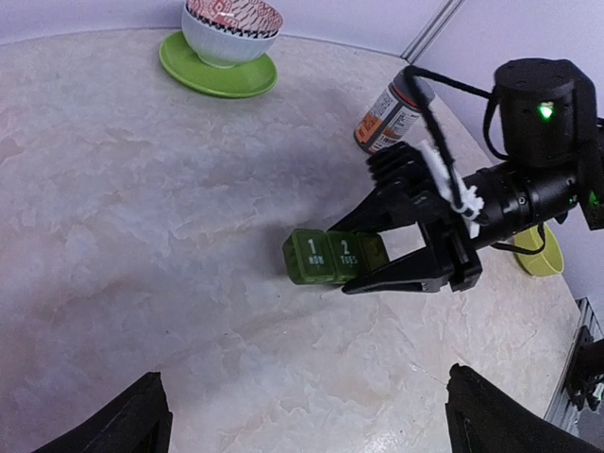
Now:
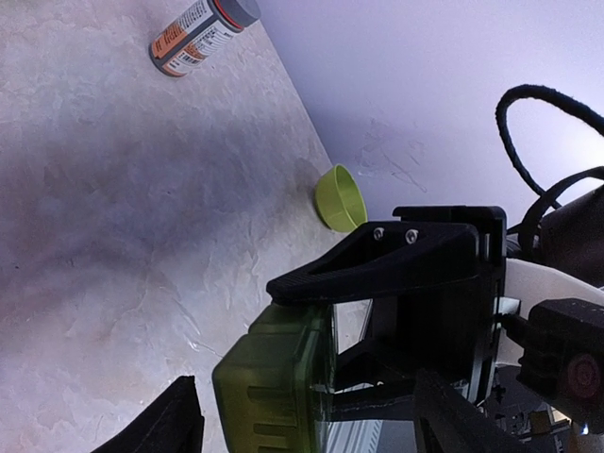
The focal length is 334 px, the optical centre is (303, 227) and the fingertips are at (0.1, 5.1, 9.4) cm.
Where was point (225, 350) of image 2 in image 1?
[438, 374]
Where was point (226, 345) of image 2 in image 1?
[439, 370]
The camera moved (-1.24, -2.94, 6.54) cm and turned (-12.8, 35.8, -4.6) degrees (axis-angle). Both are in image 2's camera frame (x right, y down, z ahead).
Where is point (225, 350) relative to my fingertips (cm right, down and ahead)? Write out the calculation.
Same point in image 1: (438, 374)
Lens distortion: too large to triangulate
Depth by eye ~ 25.7 cm
Right of the camera ~ -6.4 cm
Down from the camera ~ 10.1 cm
From the fingertips = (right, down, depth) - fingertips = (-6.4, 10.1, 25.7) - (0.1, 5.1, 9.4) = (-6.5, 5.0, 16.3) cm
Would closing now pinch that exact spot? no
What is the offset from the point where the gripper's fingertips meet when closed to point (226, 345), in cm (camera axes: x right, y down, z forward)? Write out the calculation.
Same point in image 1: (439, 370)
Lens distortion: too large to triangulate
Depth by eye ~ 26.0 cm
Right of the camera ~ -6.4 cm
Down from the camera ~ 9.8 cm
From the fingertips = (right, down, depth) - fingertips = (-6.4, 9.8, 26.0) - (0.1, 5.1, 9.4) = (-6.5, 4.7, 16.6) cm
Would closing now pinch that exact spot? no
